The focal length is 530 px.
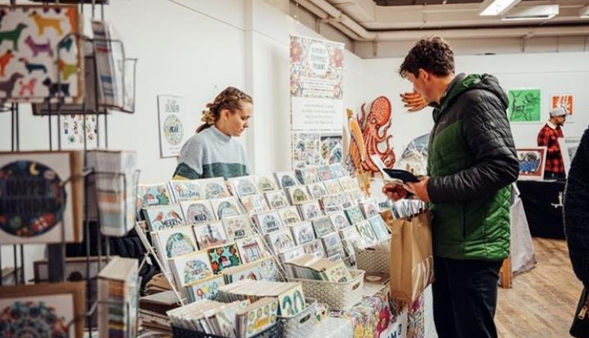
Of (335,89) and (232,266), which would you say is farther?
(335,89)

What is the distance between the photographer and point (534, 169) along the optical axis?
723cm

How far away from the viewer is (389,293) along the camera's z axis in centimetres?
221

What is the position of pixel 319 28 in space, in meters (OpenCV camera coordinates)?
(0.36, -2.03, 7.69)

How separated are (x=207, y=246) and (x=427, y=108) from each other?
328 inches

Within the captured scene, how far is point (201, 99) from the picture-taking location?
173 inches

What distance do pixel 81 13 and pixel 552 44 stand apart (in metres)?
10.6

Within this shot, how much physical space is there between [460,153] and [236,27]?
11.2 ft

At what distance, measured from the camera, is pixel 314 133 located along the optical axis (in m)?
5.75

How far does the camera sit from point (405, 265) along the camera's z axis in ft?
6.81

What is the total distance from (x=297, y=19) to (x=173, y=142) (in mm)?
3306

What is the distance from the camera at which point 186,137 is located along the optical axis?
422cm

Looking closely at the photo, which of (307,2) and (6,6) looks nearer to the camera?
(6,6)

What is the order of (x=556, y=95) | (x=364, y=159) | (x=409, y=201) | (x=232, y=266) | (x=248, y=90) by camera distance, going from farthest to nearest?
(x=556, y=95)
(x=364, y=159)
(x=248, y=90)
(x=409, y=201)
(x=232, y=266)

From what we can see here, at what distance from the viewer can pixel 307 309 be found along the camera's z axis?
1655 millimetres

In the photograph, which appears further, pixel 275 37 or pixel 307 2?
pixel 307 2

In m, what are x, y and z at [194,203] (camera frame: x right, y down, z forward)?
(-0.36, 0.12, 1.92)

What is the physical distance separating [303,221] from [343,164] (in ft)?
18.2

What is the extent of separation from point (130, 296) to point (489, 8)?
23.7 ft

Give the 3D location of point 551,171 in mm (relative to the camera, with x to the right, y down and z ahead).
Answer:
(3585, 34, 7438)

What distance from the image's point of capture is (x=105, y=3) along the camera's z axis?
143 cm

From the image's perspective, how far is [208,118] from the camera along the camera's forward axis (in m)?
3.33

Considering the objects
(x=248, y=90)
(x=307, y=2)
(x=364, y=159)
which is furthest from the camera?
(x=364, y=159)
